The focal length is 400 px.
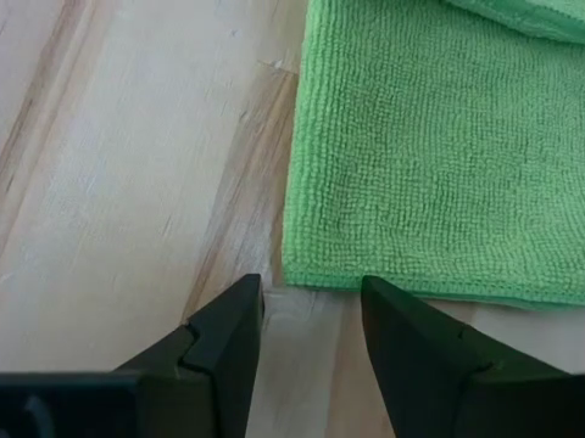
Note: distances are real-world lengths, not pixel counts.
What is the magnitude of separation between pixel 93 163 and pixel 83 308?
0.037 meters

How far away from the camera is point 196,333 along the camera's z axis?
0.070m

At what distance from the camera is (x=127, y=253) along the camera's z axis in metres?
0.100

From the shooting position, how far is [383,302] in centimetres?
8.9

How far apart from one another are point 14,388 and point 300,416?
3.32 inches

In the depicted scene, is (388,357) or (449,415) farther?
(388,357)

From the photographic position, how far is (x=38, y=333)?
0.091m

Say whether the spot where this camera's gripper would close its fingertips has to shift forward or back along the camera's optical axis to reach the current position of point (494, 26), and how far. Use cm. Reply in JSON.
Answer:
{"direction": "forward", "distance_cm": 2.4}

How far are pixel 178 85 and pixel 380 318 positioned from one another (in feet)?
0.270

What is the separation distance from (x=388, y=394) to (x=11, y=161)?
0.107 metres

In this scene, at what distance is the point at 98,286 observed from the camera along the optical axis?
9.7 cm

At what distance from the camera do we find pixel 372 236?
113 mm

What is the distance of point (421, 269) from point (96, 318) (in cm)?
8.8

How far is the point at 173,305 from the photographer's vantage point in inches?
3.96

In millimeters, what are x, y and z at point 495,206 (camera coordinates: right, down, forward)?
(63, -4, 125)

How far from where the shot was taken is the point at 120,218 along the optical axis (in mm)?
101

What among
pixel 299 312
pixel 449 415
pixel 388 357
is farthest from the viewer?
pixel 299 312

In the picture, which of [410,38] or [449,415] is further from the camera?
[410,38]

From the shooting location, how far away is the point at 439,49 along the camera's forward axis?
12.8 cm

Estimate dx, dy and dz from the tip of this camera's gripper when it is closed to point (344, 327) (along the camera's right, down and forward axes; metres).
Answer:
(0.009, 0.010, 0.001)

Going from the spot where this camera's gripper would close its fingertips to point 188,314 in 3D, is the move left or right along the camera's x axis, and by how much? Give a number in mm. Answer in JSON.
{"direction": "left", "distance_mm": 32}

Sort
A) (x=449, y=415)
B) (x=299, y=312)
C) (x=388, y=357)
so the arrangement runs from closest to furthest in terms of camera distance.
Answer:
(x=449, y=415) < (x=388, y=357) < (x=299, y=312)

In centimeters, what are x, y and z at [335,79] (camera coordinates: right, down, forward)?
(1.2, -4.0, 11.5)

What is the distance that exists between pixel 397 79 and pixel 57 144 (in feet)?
0.325

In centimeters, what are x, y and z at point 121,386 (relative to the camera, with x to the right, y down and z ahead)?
(-1.5, 1.5, 3.4)

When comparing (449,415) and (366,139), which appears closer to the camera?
(449,415)

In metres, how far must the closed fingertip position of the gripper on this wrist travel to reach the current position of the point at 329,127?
0.047
